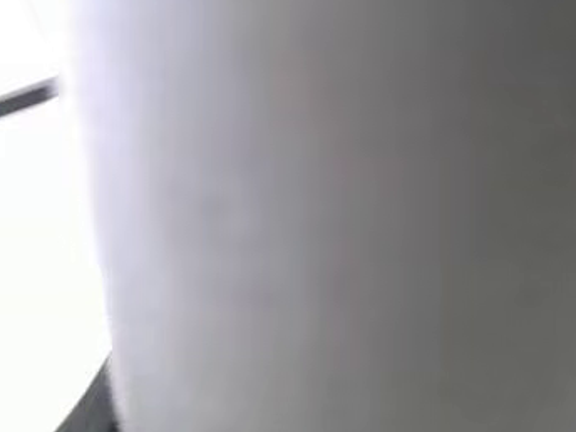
(1) Does the leg at x=407, y=238 fall at a range of less than 0.08 m from the camera? Yes or no?
Solution: yes
(2) What distance is pixel x=203, y=141 from the camera at, in m? Leave out the unit.
Solution: 0.047
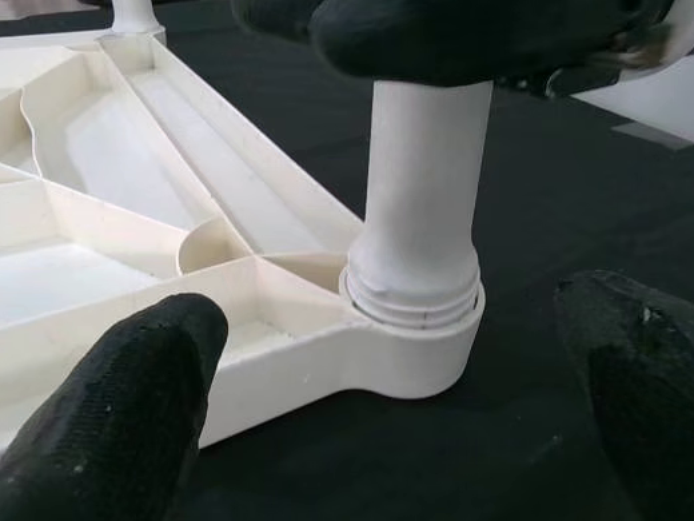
(3) Does pixel x=300, y=500 fall at a range of less than 0.3 m from the camera? Yes or no?
Solution: yes
(4) What distance is pixel x=629, y=339 from the camera at, in m? Leave out the unit.
Solution: 0.076
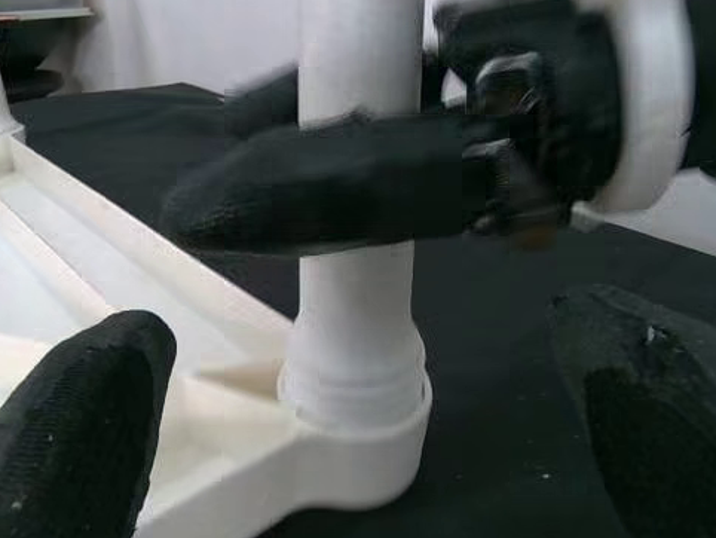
(5) Does pixel x=131, y=509 fall at a range of less than 0.061 m from the camera? Yes or no?
Solution: no
(6) What distance is the corner socket at x=361, y=468 from the camera at, in m? Leave out the unit.
Solution: 0.200
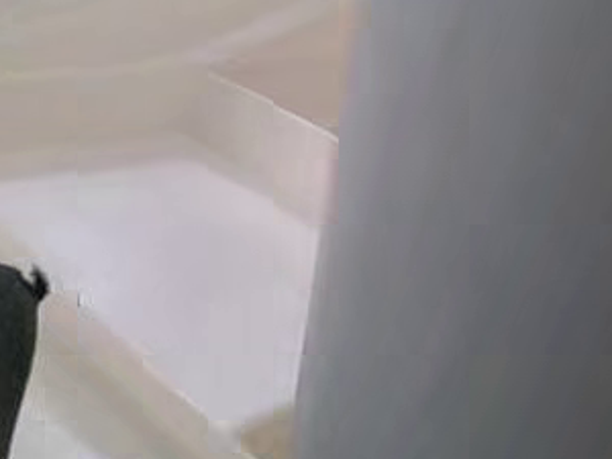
(7) Does pixel x=425, y=362 fall at a range of less than 0.07 m from the camera? Yes or no?
Solution: yes
(8) What distance is the leg at x=596, y=215 from the camera at, in m? Leave out the unit.
Solution: 0.045
